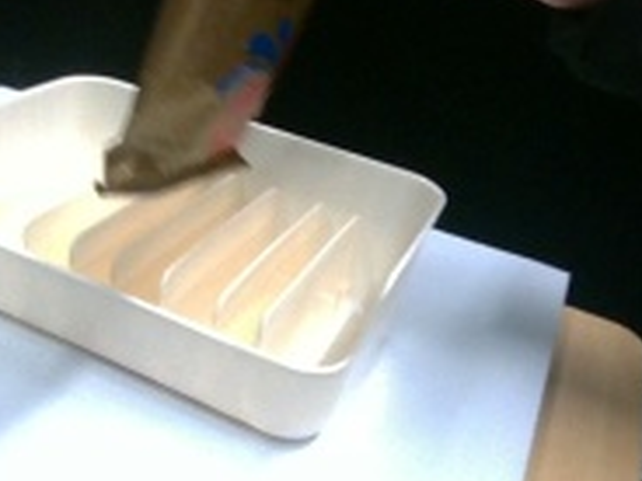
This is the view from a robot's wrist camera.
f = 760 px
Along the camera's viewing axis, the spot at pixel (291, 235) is 385 mm out.
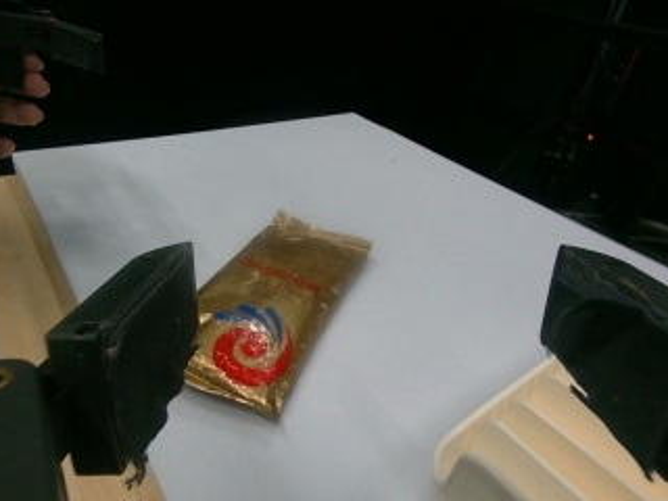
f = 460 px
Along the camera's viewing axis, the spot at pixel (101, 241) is 385 mm out.
